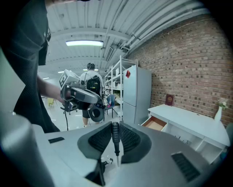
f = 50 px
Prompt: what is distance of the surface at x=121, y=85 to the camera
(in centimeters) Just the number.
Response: 148.9

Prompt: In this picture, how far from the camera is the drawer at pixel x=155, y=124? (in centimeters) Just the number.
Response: 71.4

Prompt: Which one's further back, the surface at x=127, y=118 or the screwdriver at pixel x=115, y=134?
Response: surface at x=127, y=118

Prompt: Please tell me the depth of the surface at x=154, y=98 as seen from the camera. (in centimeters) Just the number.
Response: 123.1

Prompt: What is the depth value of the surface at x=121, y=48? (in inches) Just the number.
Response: 69.4

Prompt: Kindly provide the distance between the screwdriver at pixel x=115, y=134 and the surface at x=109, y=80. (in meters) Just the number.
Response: 2.743

